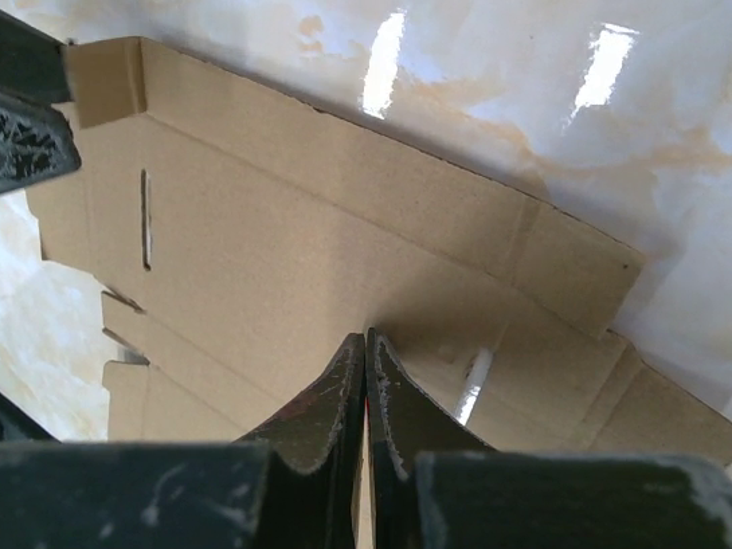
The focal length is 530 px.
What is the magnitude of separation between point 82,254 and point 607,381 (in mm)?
202

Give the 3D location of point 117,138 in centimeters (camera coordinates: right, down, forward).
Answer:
(-8.5, -4.6, 18.0)

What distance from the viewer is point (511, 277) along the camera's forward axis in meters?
0.120

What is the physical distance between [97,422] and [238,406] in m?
0.126

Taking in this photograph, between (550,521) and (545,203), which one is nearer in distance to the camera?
(550,521)

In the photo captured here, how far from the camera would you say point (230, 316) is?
0.183m

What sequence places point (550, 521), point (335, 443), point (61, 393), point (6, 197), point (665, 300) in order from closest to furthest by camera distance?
point (550, 521)
point (335, 443)
point (665, 300)
point (6, 197)
point (61, 393)

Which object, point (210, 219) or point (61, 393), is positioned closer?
point (210, 219)

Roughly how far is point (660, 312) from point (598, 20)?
0.195 feet

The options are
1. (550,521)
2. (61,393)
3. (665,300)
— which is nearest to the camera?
(550,521)

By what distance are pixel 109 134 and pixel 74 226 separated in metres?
0.052

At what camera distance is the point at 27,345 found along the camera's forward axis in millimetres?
292

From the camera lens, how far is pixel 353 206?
13.7 cm

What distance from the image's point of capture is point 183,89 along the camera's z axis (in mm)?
154

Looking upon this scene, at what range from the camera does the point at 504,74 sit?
10.7cm

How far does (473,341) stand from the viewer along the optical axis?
5.21 inches

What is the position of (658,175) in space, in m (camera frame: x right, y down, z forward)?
(0.056, -0.019, 0.099)

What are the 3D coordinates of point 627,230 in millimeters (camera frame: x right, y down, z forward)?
(54, -9, 105)

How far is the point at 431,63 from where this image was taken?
114 millimetres

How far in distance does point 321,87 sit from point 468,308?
0.066 metres

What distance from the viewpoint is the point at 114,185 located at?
0.191 meters

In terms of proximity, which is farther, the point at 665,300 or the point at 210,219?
the point at 210,219
